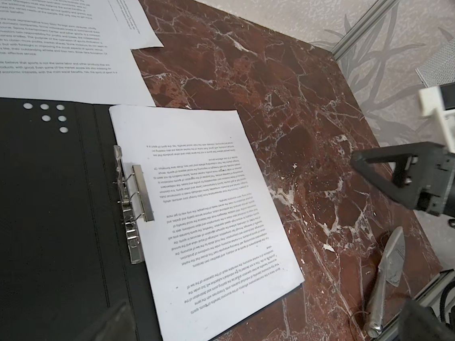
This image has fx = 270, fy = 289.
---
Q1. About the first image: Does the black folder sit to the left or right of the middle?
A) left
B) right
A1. A

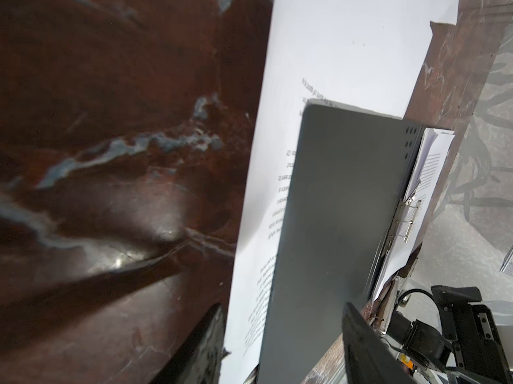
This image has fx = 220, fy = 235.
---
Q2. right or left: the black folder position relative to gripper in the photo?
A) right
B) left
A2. A

